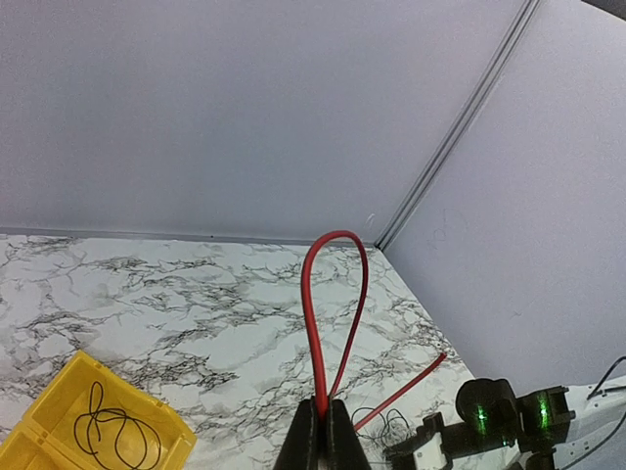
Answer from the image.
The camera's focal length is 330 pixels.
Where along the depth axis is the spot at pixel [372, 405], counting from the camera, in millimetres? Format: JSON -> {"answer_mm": 538}
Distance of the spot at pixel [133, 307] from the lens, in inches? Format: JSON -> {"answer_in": 19.0}
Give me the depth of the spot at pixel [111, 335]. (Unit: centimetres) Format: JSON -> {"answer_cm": 42.4}
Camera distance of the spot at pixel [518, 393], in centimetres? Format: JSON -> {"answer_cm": 66.3}
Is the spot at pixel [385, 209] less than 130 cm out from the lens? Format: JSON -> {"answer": true}
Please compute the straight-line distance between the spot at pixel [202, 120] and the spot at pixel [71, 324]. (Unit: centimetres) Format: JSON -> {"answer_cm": 40.6}
